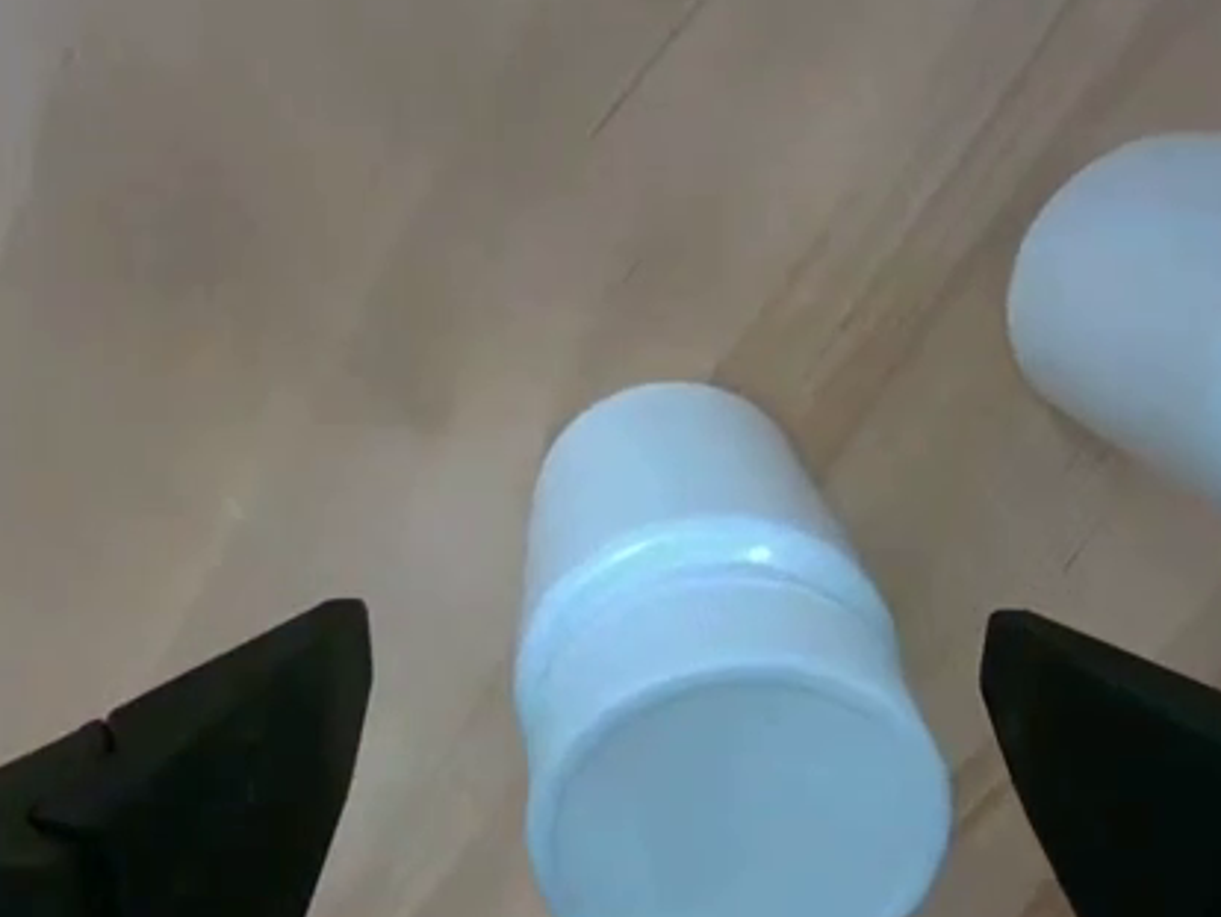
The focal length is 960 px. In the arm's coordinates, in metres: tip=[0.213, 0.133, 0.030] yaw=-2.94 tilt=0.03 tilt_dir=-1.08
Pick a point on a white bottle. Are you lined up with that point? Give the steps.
White bottle: at (738, 806)
Spot straight below the gripper: (693, 658)
Error right in the picture ≈ 0.001 m
Error up in the picture ≈ 0.005 m (as if seen from straight overhead; perspective puts the point's pixel below the landing spot)
Picture right, in the arm's axes = (cos(yaw), sin(yaw)) = (cos(-2.94), sin(-2.94)) = (-0.980, -0.200)
Picture up, in the arm's axes = (-sin(yaw), cos(yaw)) = (0.200, -0.980)
Move = error right * picture right + error up * picture up = 0.001 * (-0.980, -0.200) + 0.005 * (0.200, -0.980) = (0.000, -0.005) m
Target = tip + move = (0.213, 0.133) + (0.000, -0.005) = (0.213, 0.128) m
Length of the move = sqrt(0.000^2 + (-0.005)^2) = 0.005 m
Lined up (within 0.02 m)? 0.005 < 0.02, so yes
